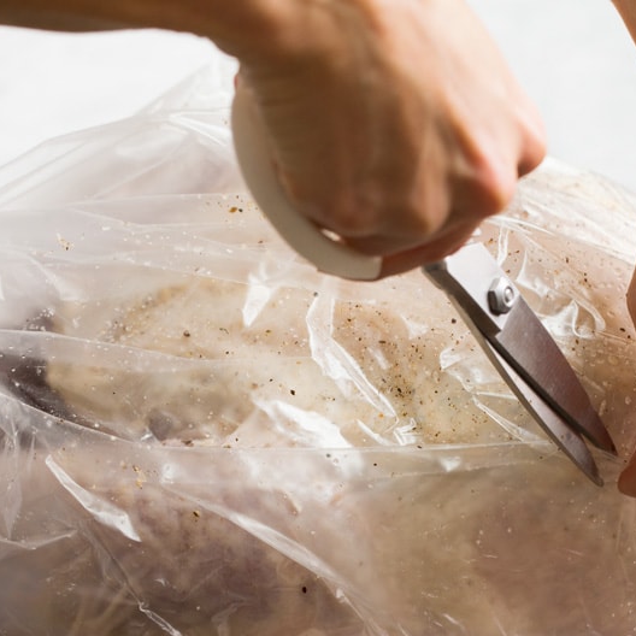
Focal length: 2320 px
Report the depth value at the scissors located at column 464, row 290. (in metres) Reply in plain English.
Answer:
Along the camera's viewing axis, the scissors located at column 464, row 290 is 0.749 metres out.
How far back from the lens is the scissor blade located at column 519, row 341 (metres)? Reply in plain English.
Answer:
The estimated depth of the scissor blade located at column 519, row 341 from the camera is 0.775 metres.
In terms of distance from the camera, does the spot at pixel column 165, row 518 exceed the spot at pixel column 411, row 33?
Answer:
Yes.
Tell me how far into the scene the spot at pixel column 247, row 480 sits, measured from the camera. (in metres) Reply in plain English.
Answer:
The spot at pixel column 247, row 480 is at a depth of 0.798 metres.
The spot at pixel column 404, row 471 — depth (metres)? Reply in plain English.
Answer:
Relative to the camera, the spot at pixel column 404, row 471 sits at a depth of 0.805 metres.
Between the scissor blade located at column 519, row 341 and the scissors located at column 464, row 290, what's the distance (metres)? Reply in plain English.
Answer:
The vector from the scissor blade located at column 519, row 341 to the scissors located at column 464, row 290 has a length of 0.036 metres.
Straight-line distance, the spot at pixel column 404, row 471 to the spot at pixel column 411, row 33 (metres)? Reply in plain English.
Answer:
The estimated distance from the spot at pixel column 411, row 33 to the spot at pixel column 404, row 471 is 0.218 metres.
